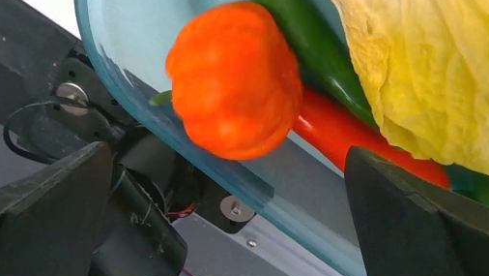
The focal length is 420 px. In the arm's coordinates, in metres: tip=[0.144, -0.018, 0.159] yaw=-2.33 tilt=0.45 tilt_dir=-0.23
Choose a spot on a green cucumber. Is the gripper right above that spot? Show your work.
Green cucumber: at (292, 8)
Where the gripper would land: (259, 79)
Gap right in the picture ≈ 0.008 m
Gap up in the picture ≈ 0.020 m
Picture right, in the arm's axes = (cos(yaw), sin(yaw)) = (cos(-2.33), sin(-2.33)) = (-0.688, -0.725)
Picture up, in the arm's axes = (-sin(yaw), cos(yaw)) = (0.725, -0.688)
Move = gap right · picture right + gap up · picture up = 0.008 · (-0.688, -0.725) + 0.020 · (0.725, -0.688) = (0.009, -0.020) m
Target = tip + move = (0.144, -0.018) + (0.009, -0.020) = (0.153, -0.038) m
Length of the move = √(0.009² + (-0.020)²) = 0.022 m
Lined up (within 0.02 m)? 0.022 ≥ 0.02, so no
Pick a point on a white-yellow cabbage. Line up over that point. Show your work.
White-yellow cabbage: at (485, 36)
Where the gripper would land: (259, 79)
Gap right in the picture ≈ 0.090 m
Gap up in the picture ≈ 0.033 m
Picture right, in the arm's axes = (cos(yaw), sin(yaw)) = (cos(-2.33), sin(-2.33)) = (-0.688, -0.725)
Picture up, in the arm's axes = (-sin(yaw), cos(yaw)) = (0.725, -0.688)
Move = gap right · picture right + gap up · picture up = 0.090 · (-0.688, -0.725) + 0.033 · (0.725, -0.688) = (-0.038, -0.088) m
Target = tip + move = (0.144, -0.018) + (-0.038, -0.088) = (0.106, -0.106) m
Length of the move = √((-0.038)² + (-0.088)²) = 0.096 m
Lined up before the move (within 0.02 m)? 0.096 ≥ 0.02, so no
